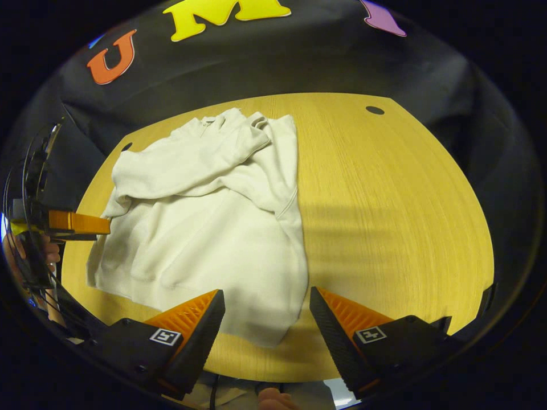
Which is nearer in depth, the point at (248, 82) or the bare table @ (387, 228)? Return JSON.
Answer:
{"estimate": "bare table @ (387, 228)"}
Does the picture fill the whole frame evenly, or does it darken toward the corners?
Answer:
It darkens to black at the corners, with a rounded wide-angle look.
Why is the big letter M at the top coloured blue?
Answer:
The letter M at the top is actually yellow, not blue.
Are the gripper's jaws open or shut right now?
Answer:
They are open.
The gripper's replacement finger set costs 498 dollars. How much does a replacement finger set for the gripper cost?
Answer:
A replacement finger set costs 498 dollars.
